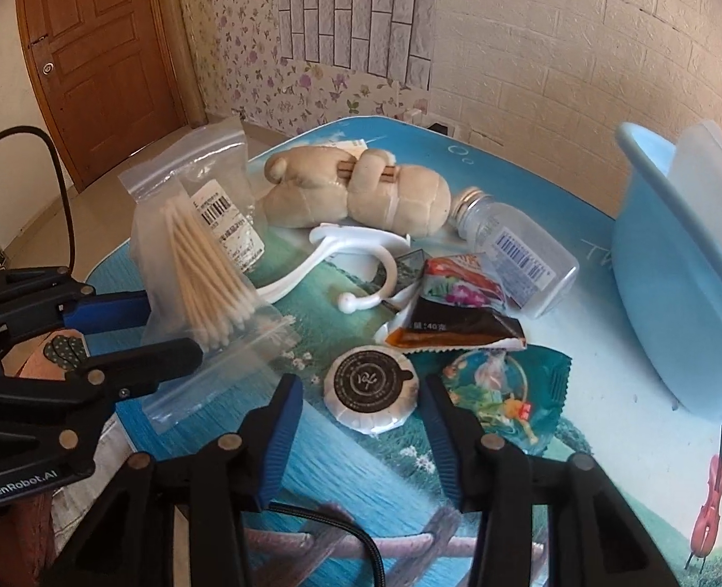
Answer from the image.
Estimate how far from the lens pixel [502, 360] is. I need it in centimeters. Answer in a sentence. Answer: It's 12.8 cm away.
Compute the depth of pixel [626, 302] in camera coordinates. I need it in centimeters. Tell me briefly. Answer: Looks like 14.7 cm.
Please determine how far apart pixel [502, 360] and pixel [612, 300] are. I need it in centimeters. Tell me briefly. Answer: Looks like 11.4 cm.
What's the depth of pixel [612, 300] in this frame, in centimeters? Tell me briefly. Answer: Around 16.3 cm.
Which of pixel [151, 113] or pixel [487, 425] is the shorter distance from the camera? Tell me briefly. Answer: Pixel [487, 425].
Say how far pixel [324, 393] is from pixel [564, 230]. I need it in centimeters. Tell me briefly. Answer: Around 21.0 cm.
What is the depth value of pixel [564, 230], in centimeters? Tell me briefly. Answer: Roughly 20.6 cm from the viewpoint.
